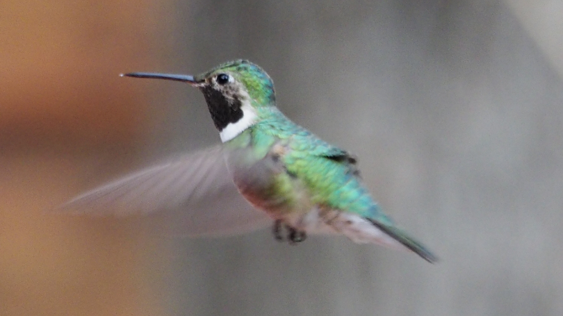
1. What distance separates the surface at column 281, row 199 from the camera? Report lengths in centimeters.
20.7 cm
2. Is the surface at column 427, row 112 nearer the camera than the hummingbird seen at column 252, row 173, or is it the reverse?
the hummingbird seen at column 252, row 173
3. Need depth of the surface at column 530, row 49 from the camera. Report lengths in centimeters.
26.8 cm
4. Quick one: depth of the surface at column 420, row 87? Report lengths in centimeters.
26.9 cm
